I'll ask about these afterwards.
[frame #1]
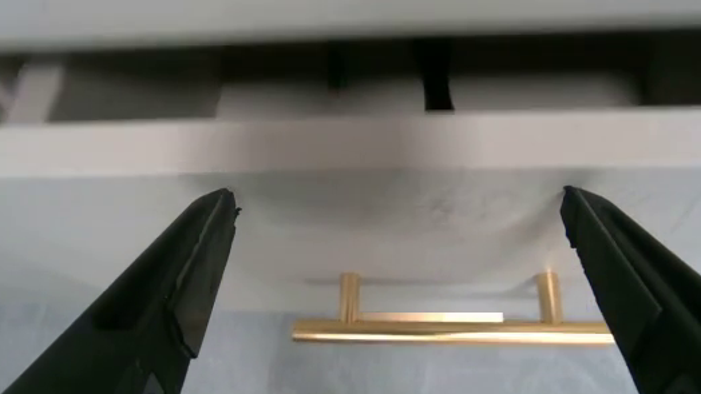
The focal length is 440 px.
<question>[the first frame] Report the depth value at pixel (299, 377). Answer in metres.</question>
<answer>0.554</answer>
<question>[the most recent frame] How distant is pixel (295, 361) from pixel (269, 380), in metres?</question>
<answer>0.040</answer>
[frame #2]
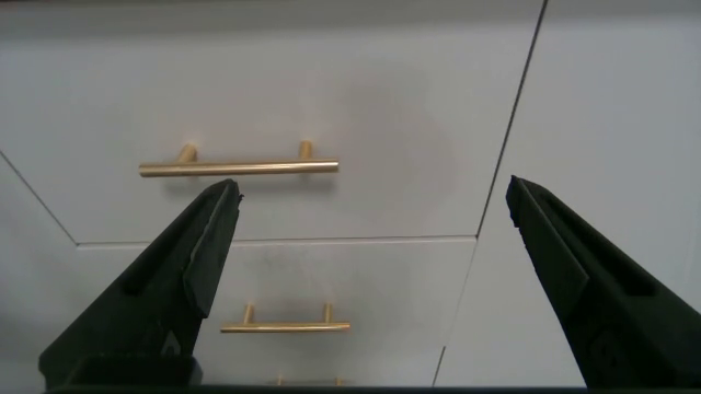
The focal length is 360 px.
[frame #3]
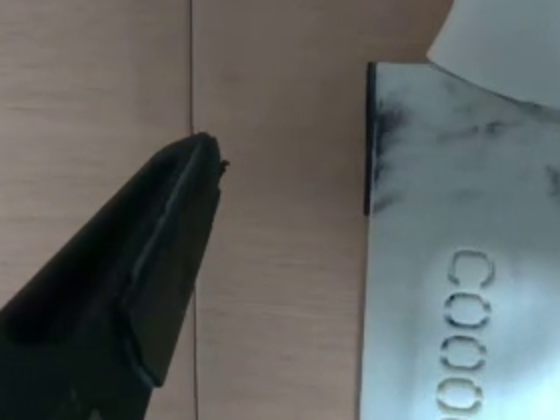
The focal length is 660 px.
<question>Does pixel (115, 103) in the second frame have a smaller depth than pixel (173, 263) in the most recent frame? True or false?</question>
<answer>false</answer>
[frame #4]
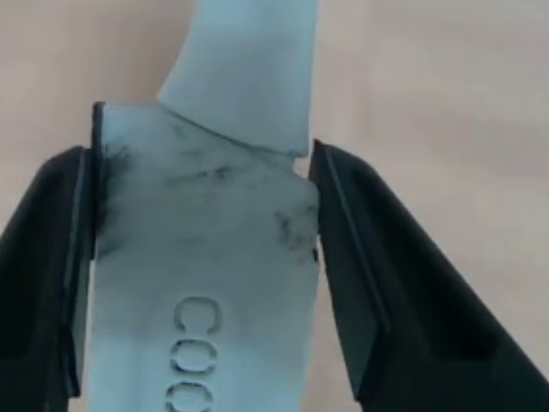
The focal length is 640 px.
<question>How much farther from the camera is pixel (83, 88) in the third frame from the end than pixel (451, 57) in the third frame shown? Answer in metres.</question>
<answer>0.113</answer>
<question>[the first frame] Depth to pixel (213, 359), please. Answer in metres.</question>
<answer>0.574</answer>
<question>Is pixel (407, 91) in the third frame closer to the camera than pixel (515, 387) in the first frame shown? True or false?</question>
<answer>true</answer>
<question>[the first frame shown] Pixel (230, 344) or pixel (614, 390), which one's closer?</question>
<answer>pixel (614, 390)</answer>
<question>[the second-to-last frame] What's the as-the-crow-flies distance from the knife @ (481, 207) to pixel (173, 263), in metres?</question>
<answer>0.058</answer>
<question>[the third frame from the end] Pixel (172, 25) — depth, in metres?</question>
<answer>0.208</answer>
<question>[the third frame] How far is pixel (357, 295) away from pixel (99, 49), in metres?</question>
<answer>0.079</answer>
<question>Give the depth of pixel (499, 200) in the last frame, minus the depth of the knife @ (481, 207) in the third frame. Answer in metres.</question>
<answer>0.277</answer>
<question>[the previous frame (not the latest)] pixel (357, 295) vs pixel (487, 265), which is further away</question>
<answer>pixel (357, 295)</answer>
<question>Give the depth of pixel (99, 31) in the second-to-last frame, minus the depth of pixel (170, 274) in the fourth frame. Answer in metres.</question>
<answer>0.028</answer>
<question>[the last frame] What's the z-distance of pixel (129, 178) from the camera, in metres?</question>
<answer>0.119</answer>
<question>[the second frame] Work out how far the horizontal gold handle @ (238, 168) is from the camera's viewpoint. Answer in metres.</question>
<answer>0.253</answer>
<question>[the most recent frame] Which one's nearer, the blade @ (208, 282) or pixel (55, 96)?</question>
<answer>blade @ (208, 282)</answer>
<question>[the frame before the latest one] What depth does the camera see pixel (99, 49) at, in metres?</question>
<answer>0.150</answer>
